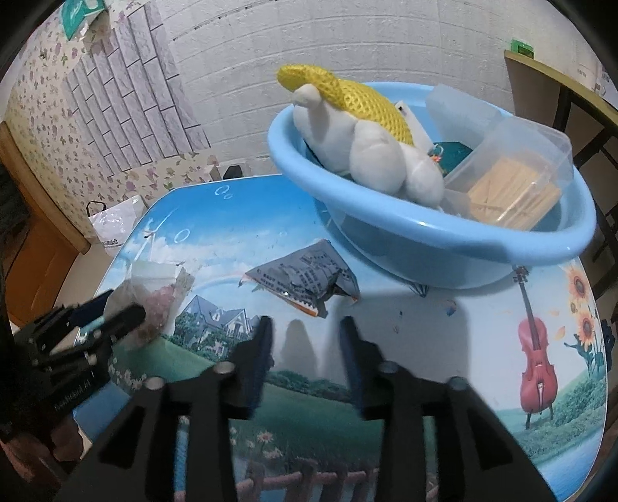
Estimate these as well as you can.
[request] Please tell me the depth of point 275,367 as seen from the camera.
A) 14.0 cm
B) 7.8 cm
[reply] A
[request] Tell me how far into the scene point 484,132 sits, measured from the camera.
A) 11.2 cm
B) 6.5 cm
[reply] A
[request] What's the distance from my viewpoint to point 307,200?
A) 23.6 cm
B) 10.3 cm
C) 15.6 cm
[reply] A
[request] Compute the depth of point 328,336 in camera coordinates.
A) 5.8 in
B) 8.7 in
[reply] A
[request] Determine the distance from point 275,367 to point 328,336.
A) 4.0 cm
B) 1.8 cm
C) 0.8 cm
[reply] A
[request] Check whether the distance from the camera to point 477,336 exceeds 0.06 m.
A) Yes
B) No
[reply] A
